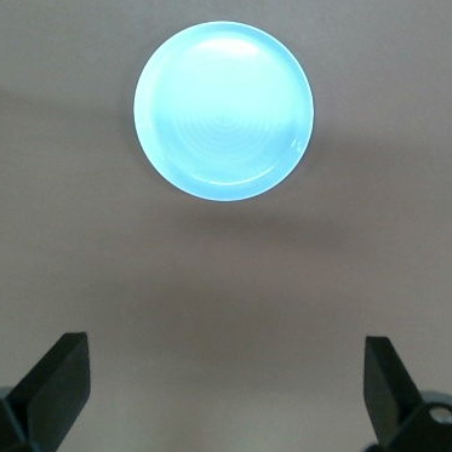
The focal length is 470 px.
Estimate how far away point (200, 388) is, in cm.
58.5
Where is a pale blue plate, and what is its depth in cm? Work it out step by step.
Pixel: (223, 109)
Edges: (159, 47), (287, 174)
Apparent size = √((287 − 159)² + (174 − 47)²) = 180 px
Real size ≈ 18.7 cm
Depth = focal length × real size ÷ apparent size = 470 × 18.7 ÷ 180 = 48.8 cm
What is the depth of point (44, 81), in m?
0.493
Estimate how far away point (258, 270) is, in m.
0.549
